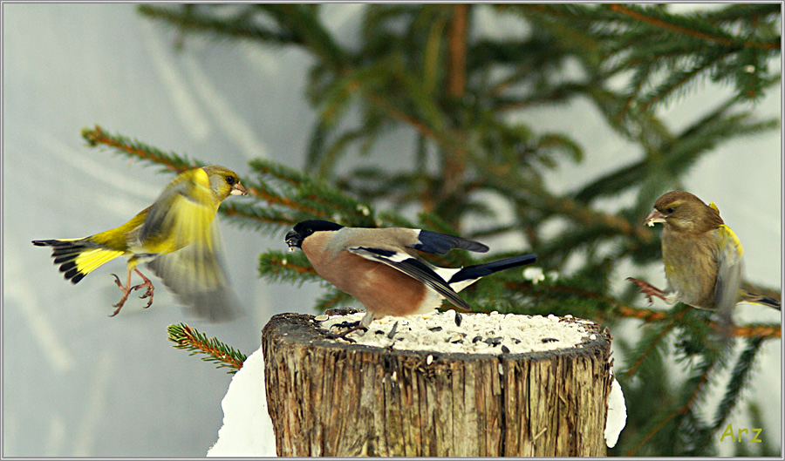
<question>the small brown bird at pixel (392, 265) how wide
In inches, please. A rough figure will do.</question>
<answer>2</answer>
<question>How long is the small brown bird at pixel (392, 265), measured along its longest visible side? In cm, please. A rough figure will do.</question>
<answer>15</answer>
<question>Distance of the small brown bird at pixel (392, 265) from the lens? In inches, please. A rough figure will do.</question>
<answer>18</answer>
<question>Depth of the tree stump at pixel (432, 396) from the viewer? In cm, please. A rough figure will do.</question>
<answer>44</answer>
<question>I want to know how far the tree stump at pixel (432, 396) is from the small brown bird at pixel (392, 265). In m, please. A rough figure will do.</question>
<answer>0.08</answer>
